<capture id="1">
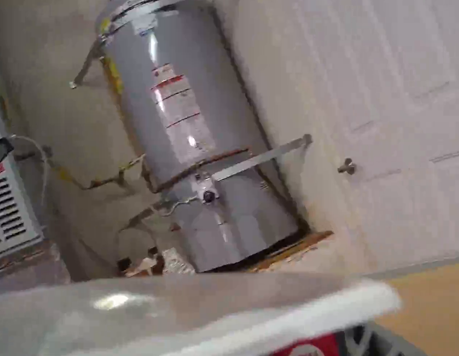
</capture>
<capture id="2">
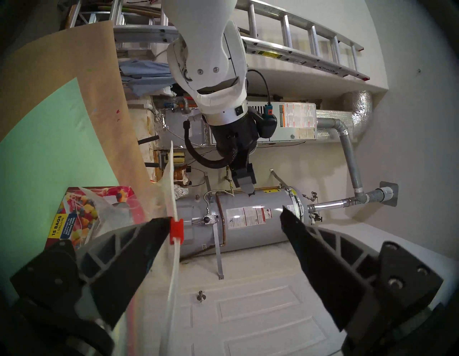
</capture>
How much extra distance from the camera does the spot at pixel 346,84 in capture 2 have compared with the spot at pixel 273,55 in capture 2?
By about 0.49 m.
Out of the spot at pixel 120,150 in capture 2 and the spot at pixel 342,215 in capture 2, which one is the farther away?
My answer is the spot at pixel 342,215 in capture 2.
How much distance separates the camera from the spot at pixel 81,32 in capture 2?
Roughly 0.16 m from the viewpoint.
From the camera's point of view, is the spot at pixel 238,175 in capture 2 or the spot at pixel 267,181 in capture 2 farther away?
I'd go with the spot at pixel 267,181 in capture 2.
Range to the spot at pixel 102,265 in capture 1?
It's about 1.98 m away.
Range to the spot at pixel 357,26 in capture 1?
Around 1.21 m.
